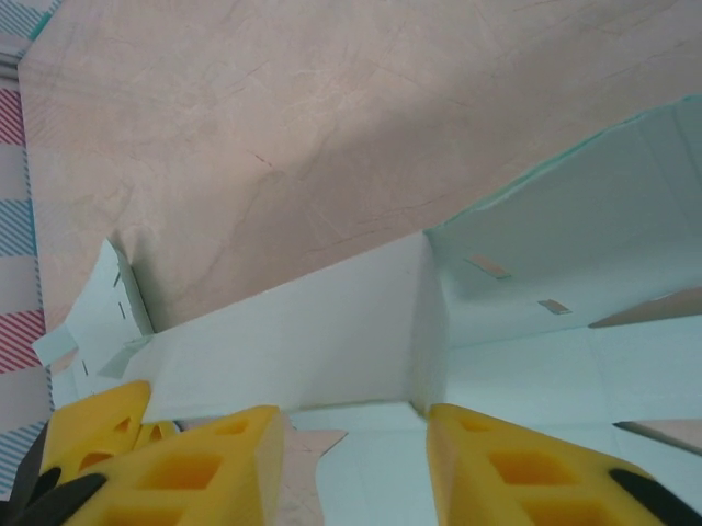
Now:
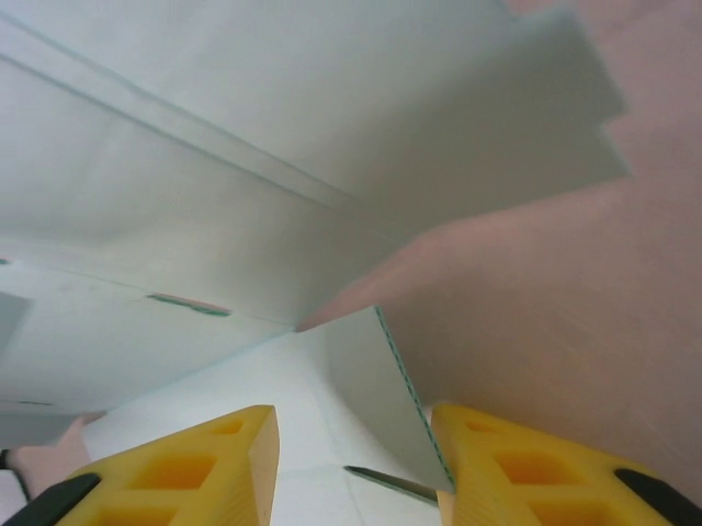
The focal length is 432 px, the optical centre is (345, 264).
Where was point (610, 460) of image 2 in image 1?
on the gripper
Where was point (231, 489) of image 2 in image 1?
on the gripper
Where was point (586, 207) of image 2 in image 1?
out of view
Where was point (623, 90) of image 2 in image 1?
out of view
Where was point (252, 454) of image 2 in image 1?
on the gripper
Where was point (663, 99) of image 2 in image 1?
out of view
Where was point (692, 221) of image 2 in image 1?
out of view
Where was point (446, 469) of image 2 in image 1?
on the gripper
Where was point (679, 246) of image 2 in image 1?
out of view
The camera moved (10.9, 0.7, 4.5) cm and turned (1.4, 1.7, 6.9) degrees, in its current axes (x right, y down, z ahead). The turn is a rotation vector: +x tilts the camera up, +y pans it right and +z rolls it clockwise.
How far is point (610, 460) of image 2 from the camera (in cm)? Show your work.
Same point in image 1: it moves with the camera, so can't triangulate
Depth ≈ 6.5 cm
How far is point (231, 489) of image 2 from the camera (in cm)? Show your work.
Same point in image 1: it moves with the camera, so can't triangulate
Depth ≈ 6.2 cm
